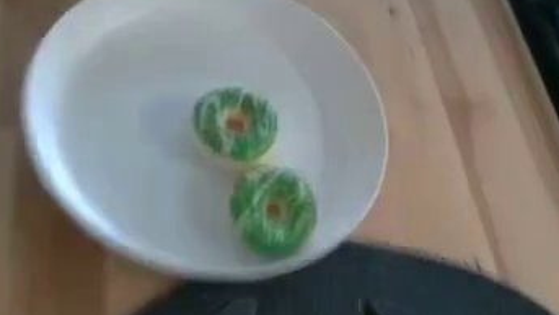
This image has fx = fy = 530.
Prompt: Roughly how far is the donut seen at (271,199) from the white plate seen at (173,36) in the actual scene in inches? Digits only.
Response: 4.9

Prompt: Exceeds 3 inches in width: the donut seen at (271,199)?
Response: no

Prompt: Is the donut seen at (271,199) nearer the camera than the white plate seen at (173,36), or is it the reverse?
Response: donut

